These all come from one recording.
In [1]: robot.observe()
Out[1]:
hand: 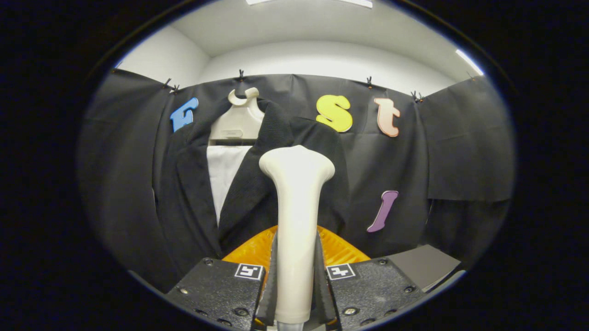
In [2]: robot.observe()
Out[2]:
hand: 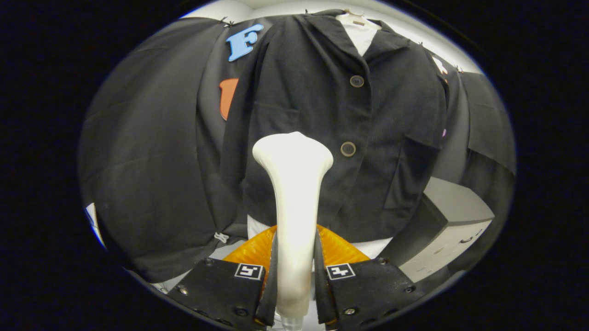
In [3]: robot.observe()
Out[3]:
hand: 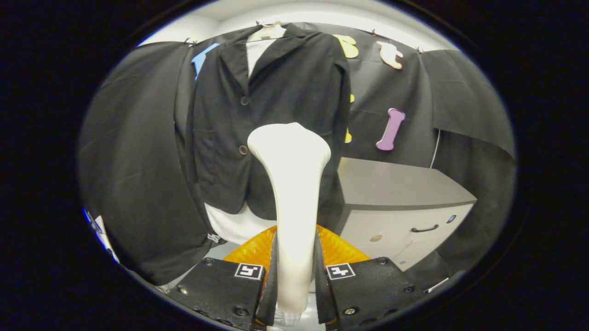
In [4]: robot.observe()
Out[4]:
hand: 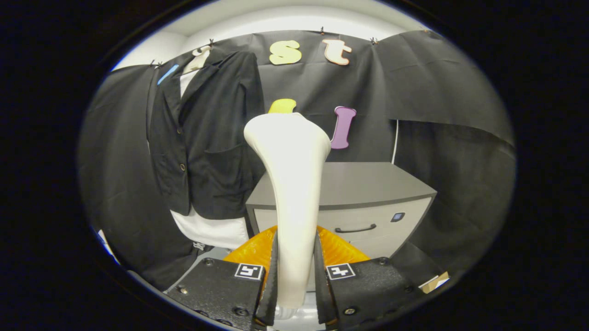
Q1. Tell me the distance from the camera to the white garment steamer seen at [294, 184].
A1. 12.6cm

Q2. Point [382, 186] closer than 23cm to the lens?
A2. No

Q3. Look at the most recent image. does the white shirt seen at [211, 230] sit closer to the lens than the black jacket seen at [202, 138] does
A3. No

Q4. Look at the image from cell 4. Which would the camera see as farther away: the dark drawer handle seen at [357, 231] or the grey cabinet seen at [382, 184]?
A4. The grey cabinet

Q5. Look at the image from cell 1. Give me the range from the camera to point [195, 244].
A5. 19.0cm

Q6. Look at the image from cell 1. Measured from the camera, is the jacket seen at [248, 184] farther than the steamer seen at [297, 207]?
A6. Yes

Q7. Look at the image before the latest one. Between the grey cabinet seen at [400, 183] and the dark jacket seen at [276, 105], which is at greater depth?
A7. The grey cabinet

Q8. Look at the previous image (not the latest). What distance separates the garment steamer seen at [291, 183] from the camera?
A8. 12.8cm

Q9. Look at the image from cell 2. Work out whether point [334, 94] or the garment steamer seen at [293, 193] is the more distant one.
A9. Point [334, 94]

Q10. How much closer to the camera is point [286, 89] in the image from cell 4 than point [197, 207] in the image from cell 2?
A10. 12.1cm

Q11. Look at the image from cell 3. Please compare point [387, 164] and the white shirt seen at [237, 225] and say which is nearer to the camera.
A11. The white shirt seen at [237, 225]

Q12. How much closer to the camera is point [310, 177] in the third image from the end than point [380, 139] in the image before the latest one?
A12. 62.8cm

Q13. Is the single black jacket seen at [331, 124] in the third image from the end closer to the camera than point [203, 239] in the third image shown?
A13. Yes

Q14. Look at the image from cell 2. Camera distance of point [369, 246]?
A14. 25.0cm

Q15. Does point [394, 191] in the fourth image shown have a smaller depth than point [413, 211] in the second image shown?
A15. No

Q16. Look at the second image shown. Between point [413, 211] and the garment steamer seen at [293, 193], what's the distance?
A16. 28.2cm

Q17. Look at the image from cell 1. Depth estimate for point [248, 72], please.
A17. 73.0cm

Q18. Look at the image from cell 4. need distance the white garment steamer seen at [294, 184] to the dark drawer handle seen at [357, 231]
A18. 29.8cm

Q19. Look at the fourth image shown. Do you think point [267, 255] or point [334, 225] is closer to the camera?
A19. Point [267, 255]

